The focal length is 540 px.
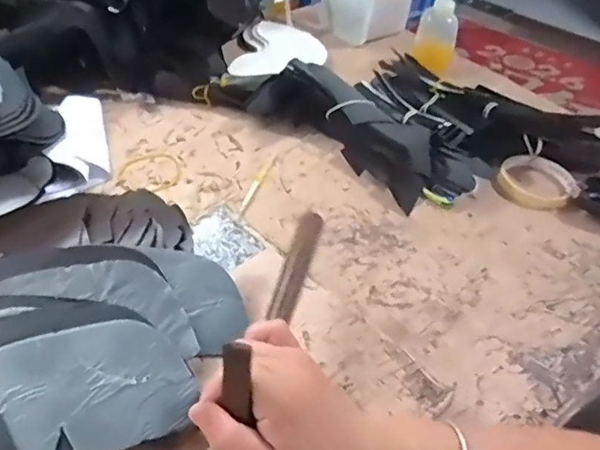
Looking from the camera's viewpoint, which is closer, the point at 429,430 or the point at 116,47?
the point at 429,430

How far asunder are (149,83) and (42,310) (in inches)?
17.18

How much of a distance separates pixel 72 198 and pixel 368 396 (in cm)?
36.2

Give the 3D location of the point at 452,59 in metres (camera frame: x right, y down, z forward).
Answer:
(0.236, -0.260, 0.843)

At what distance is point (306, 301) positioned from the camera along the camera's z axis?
0.508m

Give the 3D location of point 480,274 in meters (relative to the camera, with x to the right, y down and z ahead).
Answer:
(0.183, 0.049, 0.571)

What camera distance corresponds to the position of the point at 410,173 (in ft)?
2.133

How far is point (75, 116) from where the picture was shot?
0.656 meters

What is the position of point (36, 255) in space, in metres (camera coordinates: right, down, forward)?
(-0.234, 0.026, 0.461)

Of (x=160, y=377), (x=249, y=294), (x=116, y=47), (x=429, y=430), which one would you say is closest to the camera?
(x=429, y=430)

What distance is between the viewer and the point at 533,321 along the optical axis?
53.2 cm

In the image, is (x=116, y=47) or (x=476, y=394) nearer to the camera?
(x=476, y=394)

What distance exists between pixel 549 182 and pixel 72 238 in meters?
0.551

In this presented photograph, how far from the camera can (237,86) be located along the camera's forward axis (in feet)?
2.423

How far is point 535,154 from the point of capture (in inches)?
27.30

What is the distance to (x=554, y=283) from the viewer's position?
567 millimetres

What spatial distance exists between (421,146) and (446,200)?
0.238 ft

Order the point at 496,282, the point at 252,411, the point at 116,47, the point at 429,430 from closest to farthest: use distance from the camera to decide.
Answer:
the point at 252,411
the point at 429,430
the point at 496,282
the point at 116,47

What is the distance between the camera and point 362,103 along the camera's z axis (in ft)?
2.318

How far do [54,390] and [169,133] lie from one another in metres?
0.398

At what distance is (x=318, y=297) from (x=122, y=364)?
188mm

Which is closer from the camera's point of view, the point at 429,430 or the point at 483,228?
the point at 429,430

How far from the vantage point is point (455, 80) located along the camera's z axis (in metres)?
0.848
